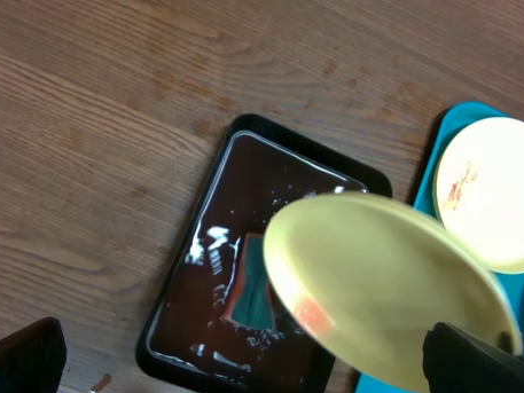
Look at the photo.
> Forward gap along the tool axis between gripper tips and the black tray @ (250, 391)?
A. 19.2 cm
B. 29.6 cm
A.
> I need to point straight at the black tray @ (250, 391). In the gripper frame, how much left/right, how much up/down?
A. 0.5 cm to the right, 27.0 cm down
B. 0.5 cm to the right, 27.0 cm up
A.
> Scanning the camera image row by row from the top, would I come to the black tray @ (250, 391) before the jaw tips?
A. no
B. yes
A.
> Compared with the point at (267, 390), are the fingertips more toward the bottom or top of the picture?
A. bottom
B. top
B.
